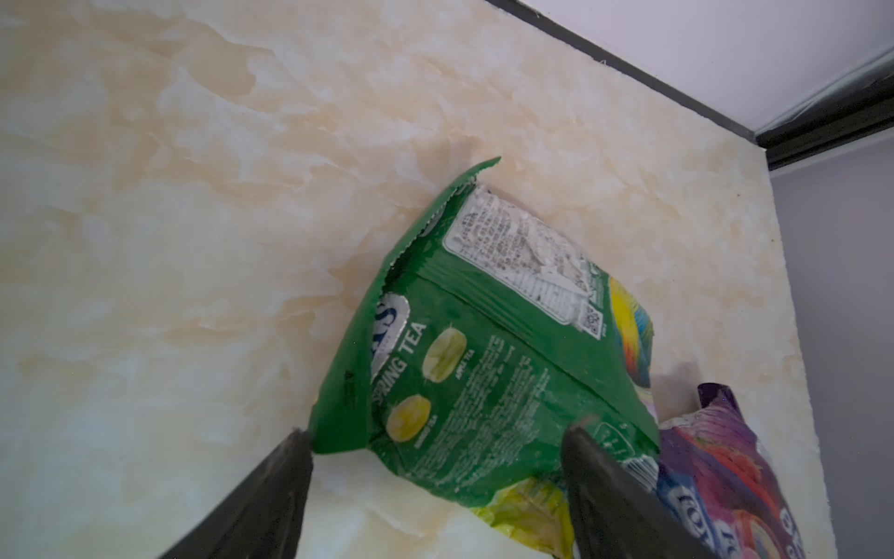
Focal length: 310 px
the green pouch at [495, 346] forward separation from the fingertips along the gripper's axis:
2.3 cm
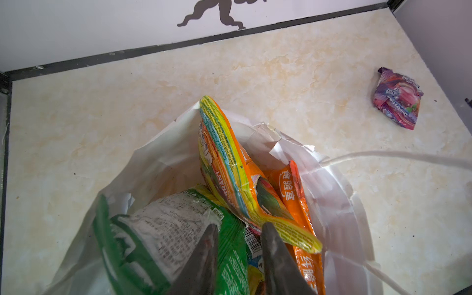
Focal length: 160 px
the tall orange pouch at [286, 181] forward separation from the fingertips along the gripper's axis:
5.9 cm
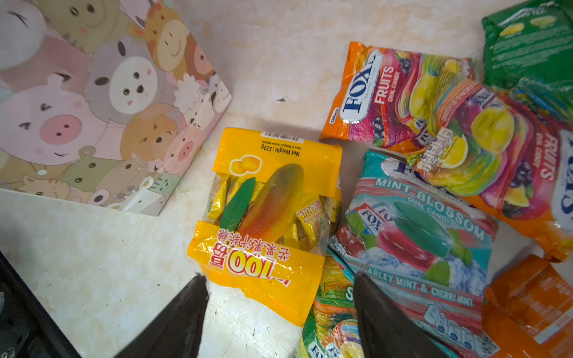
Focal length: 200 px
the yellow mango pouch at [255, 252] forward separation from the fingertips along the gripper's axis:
7.5 cm
